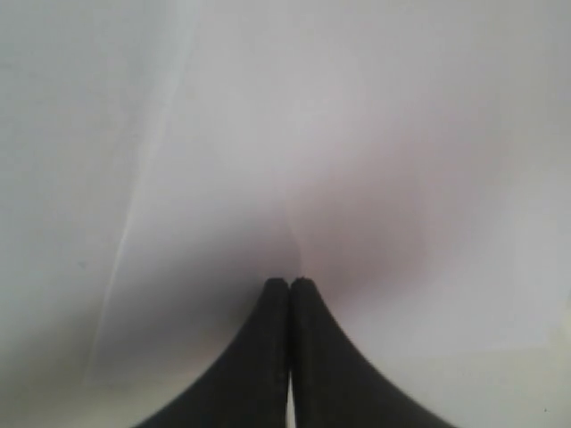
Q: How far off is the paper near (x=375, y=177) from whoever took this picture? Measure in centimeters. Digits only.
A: 15.0
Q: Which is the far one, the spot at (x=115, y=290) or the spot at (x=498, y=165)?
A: spot at (x=498, y=165)
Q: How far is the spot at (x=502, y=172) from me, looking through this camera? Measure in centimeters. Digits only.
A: 20.4
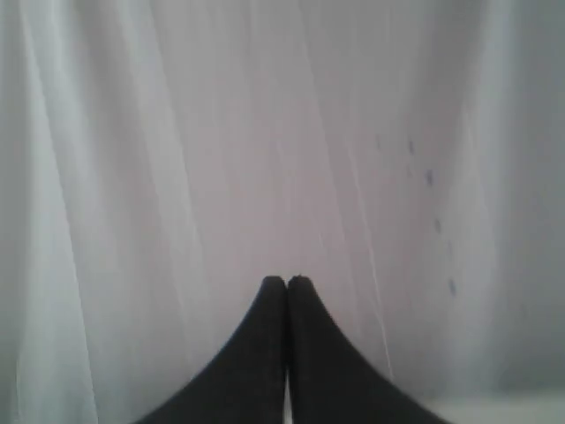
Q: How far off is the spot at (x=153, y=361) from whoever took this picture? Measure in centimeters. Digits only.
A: 55.7
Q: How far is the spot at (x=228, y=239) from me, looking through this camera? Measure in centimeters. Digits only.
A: 54.2
